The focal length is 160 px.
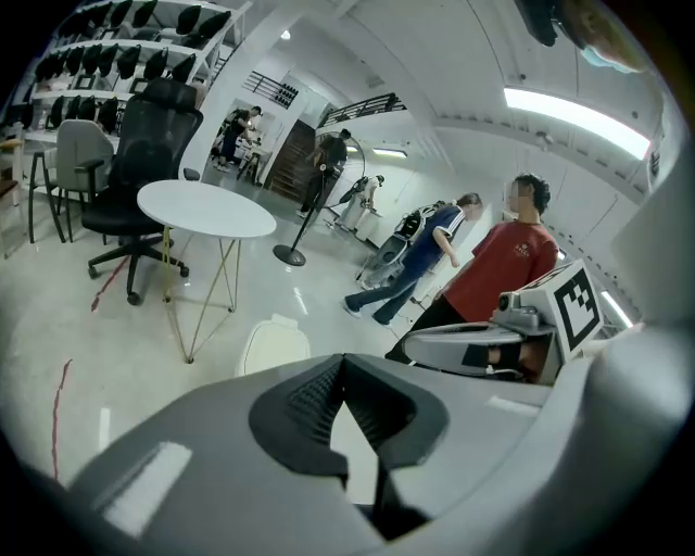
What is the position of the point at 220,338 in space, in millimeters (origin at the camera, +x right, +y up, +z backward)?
(-656, -330, -719)

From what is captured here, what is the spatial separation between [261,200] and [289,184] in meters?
1.597

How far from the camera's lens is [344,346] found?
1209 mm

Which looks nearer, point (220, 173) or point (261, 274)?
point (261, 274)

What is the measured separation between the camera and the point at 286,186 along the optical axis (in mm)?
3420

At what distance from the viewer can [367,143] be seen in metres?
4.123

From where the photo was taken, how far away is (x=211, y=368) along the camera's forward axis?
574 millimetres

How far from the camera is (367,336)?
1.477 m

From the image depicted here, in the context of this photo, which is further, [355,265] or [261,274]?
[355,265]

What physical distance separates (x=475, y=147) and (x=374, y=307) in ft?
10.034

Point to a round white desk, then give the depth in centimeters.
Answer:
[206,207], 39.1 centimeters

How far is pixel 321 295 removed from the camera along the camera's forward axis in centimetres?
161.8

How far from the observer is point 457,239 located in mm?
2580

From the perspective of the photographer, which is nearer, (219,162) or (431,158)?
(219,162)

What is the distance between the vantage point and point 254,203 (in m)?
0.663

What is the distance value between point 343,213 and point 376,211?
832mm

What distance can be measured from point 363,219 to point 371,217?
0.271 m

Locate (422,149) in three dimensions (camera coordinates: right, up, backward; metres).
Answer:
(1.776, 2.883, -2.946)
